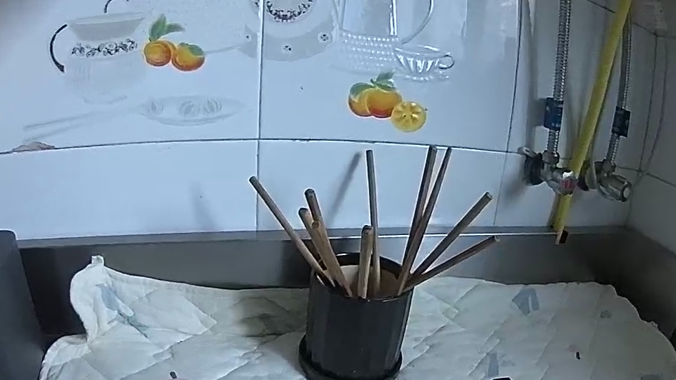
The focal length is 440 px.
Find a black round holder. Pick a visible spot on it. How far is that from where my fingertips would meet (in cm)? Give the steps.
Where the fingertips would meet: at (292, 369), depth ≈ 13.1 cm
Black round holder: at (350, 346), depth ≈ 41.6 cm
Forward = object depth - fingertip depth = 41.6 - 13.1 = 28.5 cm
Right of the fingertips ≈ 5.5 cm
Down from the fingertips ≈ 5.4 cm
Distance = sqrt(forward^2 + right^2 + down^2) = sqrt(28.5^2 + 5.5^2 + 5.4^2) = 29.5 cm
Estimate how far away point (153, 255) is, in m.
0.48
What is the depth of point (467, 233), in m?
0.55
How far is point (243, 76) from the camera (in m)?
0.44
